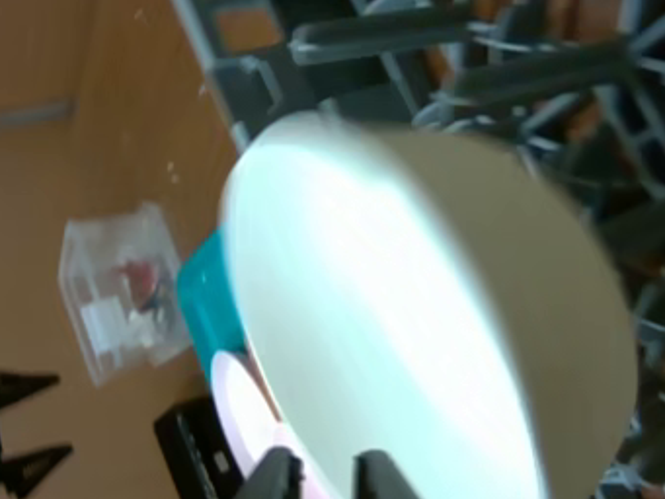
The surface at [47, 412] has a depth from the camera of 0.994 m.
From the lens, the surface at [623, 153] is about 0.212 m away.
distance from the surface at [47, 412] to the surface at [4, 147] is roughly 0.452 m
